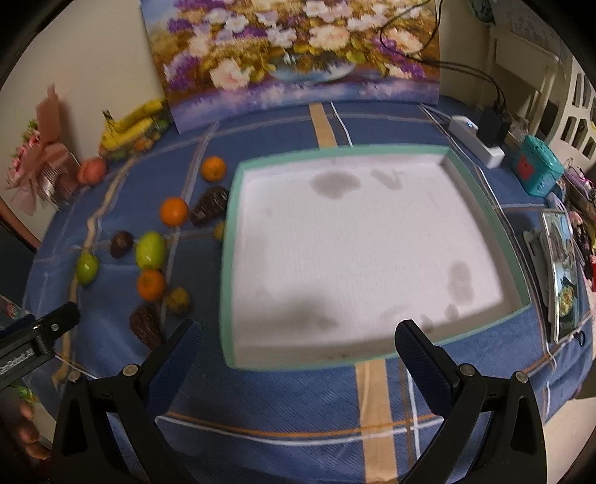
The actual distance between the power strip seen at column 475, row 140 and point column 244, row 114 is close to forty-four centimetres.
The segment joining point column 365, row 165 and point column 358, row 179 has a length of three centimetres.
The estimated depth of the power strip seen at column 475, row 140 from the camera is twenty-six centimetres.
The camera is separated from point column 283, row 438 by fourteen centimetres.
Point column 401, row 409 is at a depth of fourteen centimetres.
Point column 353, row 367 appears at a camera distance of seventeen centimetres.
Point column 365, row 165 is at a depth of twenty-seven centimetres.
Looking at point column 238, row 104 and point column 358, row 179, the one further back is point column 238, row 104.
